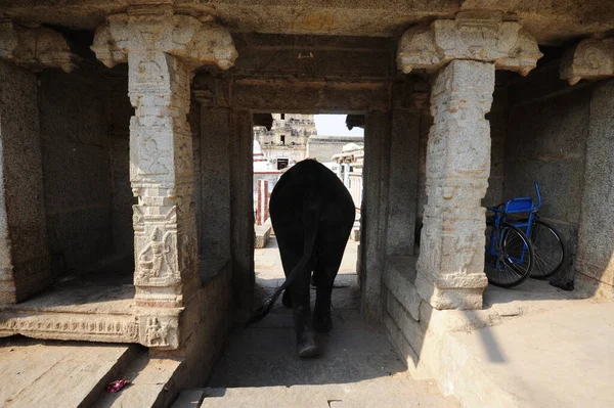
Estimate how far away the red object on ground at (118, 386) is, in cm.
212.5
